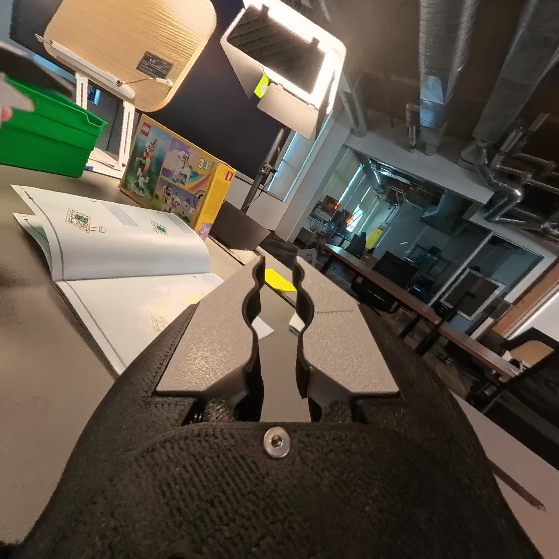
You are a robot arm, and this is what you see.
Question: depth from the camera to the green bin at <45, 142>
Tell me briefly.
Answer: Approximately 32.8 cm.

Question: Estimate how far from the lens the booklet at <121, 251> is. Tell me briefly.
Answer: Close to 23.3 cm.

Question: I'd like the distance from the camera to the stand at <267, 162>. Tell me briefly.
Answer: The depth is 73.0 cm.

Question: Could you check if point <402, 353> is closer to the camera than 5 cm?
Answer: no

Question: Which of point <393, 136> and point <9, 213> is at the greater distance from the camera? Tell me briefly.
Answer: Point <393, 136> is deeper.

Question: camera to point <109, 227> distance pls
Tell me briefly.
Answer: It's 23.6 cm away.

